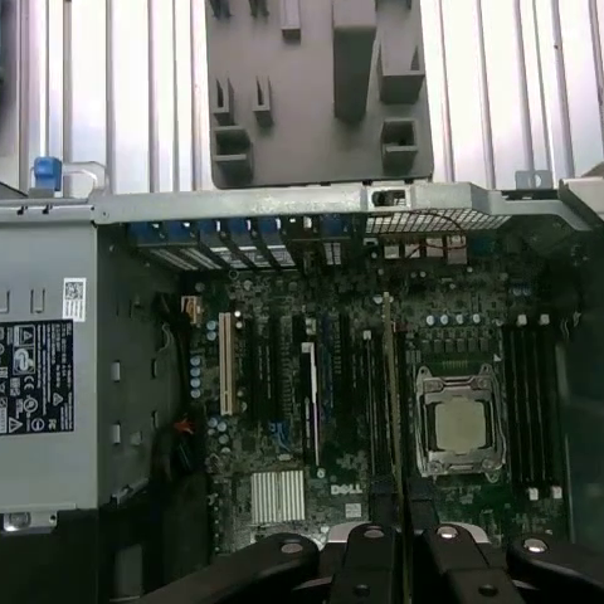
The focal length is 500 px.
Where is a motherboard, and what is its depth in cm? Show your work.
Pixel: (400, 361)
Edge pixels: (205, 412), (555, 383)
Size in pixels = sqrt((555 - 205)^2 + (412 - 383)^2) = 351 px
True size ≈ 30.6 cm
Distance = focal length * true size / size in pixels = 500 * 30.6 / 351 = 43.6 cm
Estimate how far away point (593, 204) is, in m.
0.307
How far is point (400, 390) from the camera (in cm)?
43.7
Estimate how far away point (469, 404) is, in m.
0.431
